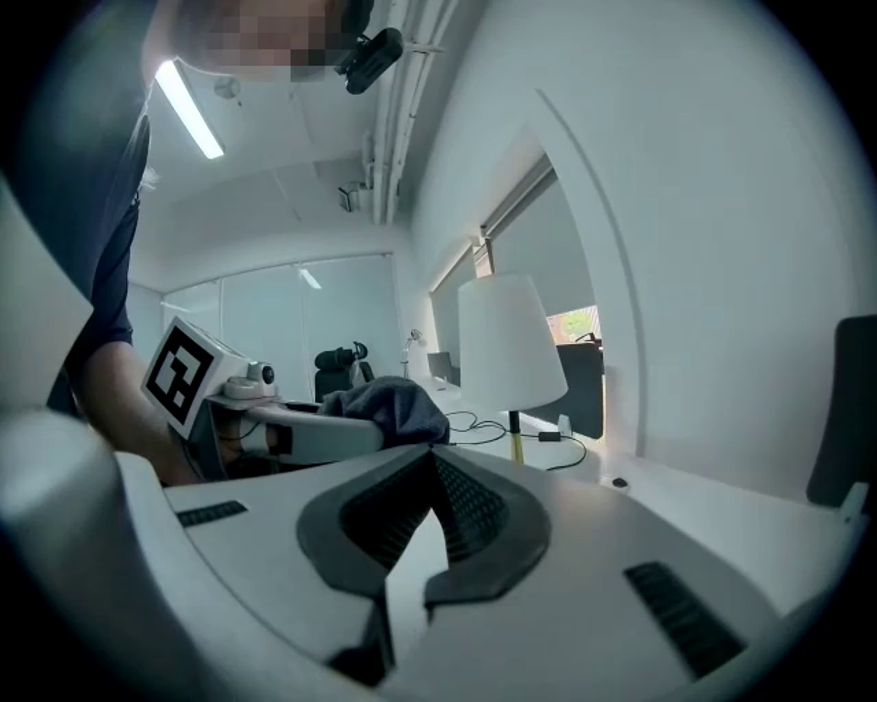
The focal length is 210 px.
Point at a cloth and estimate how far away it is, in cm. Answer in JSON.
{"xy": [398, 406], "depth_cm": 14.8}
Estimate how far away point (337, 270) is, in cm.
231.0
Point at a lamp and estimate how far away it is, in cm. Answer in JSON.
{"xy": [510, 362], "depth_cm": 23.9}
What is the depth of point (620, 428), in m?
0.406
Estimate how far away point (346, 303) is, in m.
2.312
